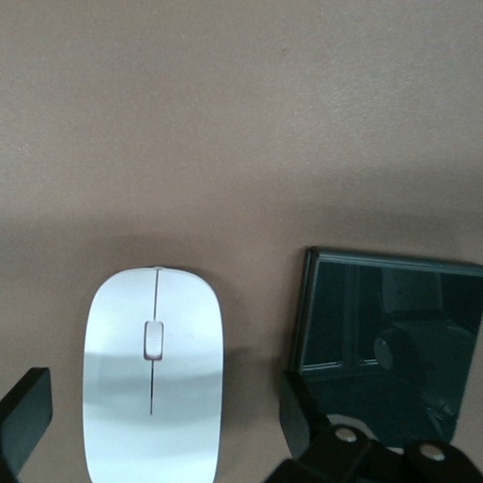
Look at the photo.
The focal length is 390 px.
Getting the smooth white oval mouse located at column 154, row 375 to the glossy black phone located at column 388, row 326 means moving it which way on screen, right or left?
right

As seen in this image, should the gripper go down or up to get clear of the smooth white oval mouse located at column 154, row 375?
down

